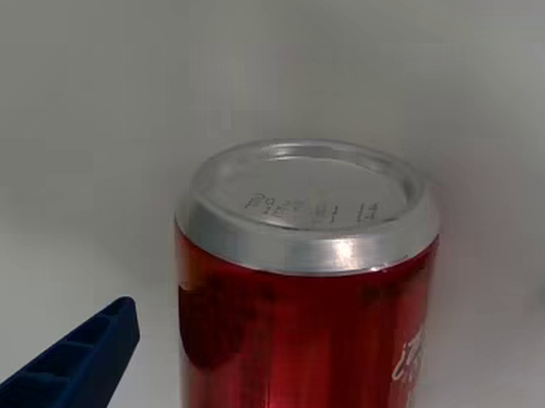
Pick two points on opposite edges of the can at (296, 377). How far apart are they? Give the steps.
Actual size ≈ 4.8 cm
Opposite edges: (182, 377), (417, 377)
Size in pixels = 417 − 182 = 235 px
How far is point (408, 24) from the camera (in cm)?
12.7
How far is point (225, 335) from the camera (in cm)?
10.3
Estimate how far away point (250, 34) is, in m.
0.14
